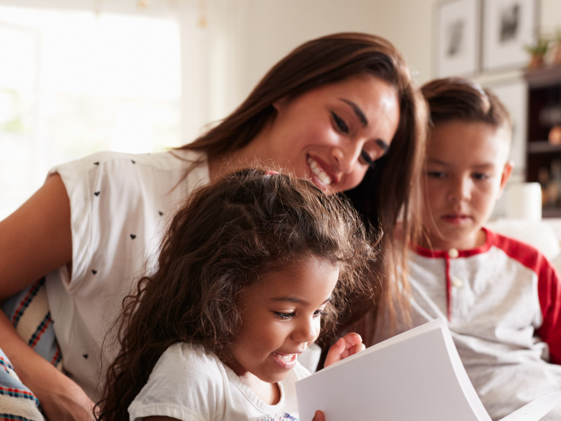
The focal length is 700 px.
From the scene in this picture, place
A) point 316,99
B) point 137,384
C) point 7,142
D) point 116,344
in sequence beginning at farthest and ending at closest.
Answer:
1. point 7,142
2. point 316,99
3. point 116,344
4. point 137,384

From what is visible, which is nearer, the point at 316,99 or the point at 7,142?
the point at 316,99

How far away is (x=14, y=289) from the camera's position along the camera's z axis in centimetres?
110

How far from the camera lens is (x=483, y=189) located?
1.31 m

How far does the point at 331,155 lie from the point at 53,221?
468 mm

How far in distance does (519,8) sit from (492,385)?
4585 millimetres

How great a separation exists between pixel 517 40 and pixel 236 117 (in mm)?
4457

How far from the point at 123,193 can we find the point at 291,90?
348 millimetres

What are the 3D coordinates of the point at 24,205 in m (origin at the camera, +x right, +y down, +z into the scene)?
(-0.40, -0.01, 1.12)

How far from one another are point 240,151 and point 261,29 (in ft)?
16.9

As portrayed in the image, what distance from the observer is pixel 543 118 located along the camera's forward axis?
16.0 feet

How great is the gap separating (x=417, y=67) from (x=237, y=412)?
19.6 feet

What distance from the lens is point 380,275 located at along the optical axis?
1187 mm

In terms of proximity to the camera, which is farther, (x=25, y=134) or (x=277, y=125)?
(x=25, y=134)

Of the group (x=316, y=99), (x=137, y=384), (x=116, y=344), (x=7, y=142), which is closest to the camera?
(x=137, y=384)

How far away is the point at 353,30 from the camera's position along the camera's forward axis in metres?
6.76

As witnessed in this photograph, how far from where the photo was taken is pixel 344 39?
49.8 inches

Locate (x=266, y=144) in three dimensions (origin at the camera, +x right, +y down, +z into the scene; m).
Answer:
(-0.03, -0.12, 1.25)

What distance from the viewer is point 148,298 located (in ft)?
2.92

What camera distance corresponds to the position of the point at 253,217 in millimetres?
851

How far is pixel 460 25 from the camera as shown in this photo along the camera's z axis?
5.74 meters

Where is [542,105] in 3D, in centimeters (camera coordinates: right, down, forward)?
(189, -75, 497)

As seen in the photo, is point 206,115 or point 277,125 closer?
point 277,125
